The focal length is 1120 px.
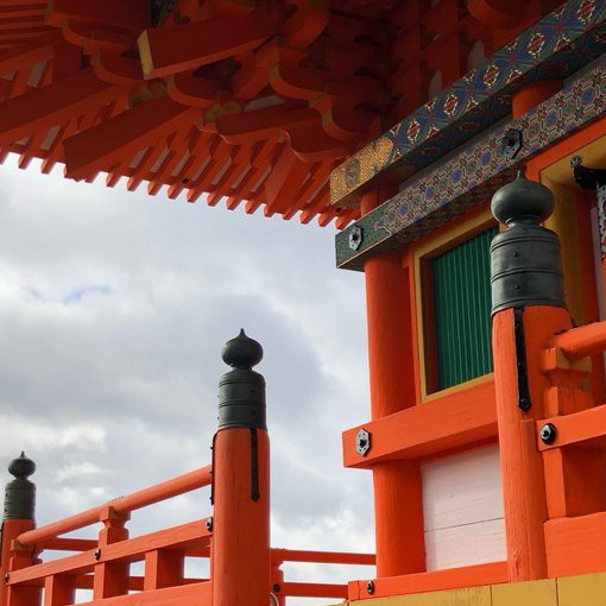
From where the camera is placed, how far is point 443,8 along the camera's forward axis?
6343 mm

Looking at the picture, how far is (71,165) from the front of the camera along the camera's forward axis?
737 centimetres

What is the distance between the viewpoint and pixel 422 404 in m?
5.61

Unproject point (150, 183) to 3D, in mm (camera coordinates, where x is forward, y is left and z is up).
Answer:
(8790, 1198, 937)

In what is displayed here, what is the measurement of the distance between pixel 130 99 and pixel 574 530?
16.2 ft

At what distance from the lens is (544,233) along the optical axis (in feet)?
12.2

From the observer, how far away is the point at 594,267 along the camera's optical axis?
528 centimetres

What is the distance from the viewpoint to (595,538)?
10.9ft

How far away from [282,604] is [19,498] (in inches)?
81.2

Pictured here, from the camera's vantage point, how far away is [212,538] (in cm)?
512

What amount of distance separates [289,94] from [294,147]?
0.48m

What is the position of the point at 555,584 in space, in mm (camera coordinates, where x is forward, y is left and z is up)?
(3175, -705, -786)

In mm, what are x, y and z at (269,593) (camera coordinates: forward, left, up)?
(4999, 151, -1290)

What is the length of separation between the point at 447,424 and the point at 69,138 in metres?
3.46

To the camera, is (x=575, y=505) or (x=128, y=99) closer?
(x=575, y=505)

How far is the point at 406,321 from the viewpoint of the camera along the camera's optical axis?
20.9ft

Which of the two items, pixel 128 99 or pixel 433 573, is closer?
pixel 433 573

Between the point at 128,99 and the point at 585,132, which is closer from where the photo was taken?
the point at 585,132

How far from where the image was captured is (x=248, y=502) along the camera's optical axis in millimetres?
5045

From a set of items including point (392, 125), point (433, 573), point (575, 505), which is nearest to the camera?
point (575, 505)

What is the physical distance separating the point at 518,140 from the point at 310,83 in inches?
62.3

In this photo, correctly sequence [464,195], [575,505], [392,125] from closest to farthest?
1. [575,505]
2. [464,195]
3. [392,125]

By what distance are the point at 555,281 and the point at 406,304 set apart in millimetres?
2741
